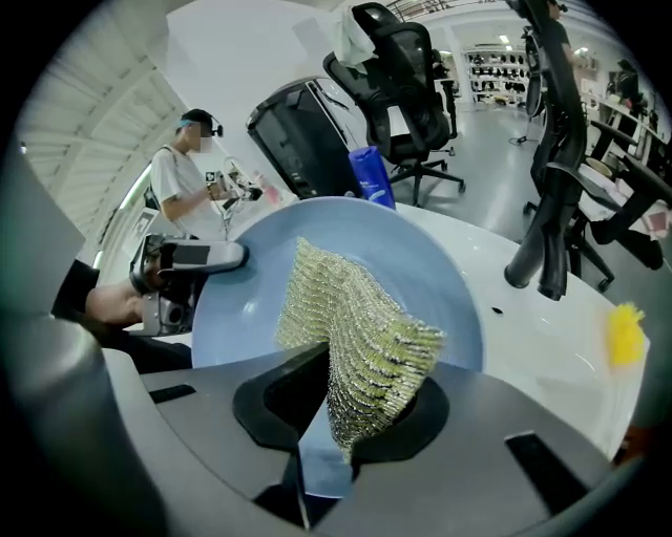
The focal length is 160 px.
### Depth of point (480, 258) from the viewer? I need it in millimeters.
222 millimeters.

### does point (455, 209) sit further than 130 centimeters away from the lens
No.

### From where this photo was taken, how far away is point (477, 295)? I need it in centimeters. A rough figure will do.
21 centimeters.

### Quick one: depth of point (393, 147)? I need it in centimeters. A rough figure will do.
76 centimeters.

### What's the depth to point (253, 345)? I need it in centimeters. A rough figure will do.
15 centimeters.

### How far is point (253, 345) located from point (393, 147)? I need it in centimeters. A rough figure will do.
106 centimeters.

